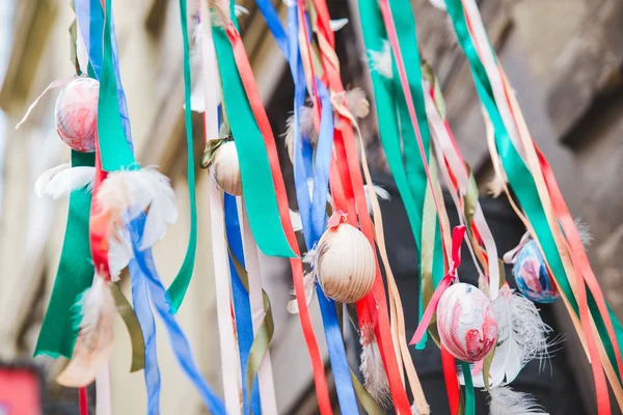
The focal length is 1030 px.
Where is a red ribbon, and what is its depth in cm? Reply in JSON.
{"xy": [355, 181], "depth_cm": 87.1}
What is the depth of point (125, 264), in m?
0.783
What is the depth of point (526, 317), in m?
0.848
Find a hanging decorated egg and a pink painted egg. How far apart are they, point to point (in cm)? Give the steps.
Hanging decorated egg: at (345, 261), depth: about 75.3 cm
Pink painted egg: at (466, 323), depth: about 75.8 cm
Gap in the image plane: about 10.0 cm
Depth gap = 75.8 - 75.3 = 0.5 cm
Total distance = sqrt(gap in the image plane^2 + depth gap^2) = sqrt(10.0^2 + 0.5^2) = 10.0 cm
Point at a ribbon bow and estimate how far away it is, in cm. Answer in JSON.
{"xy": [442, 283], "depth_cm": 80.3}
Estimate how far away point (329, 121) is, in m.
0.899
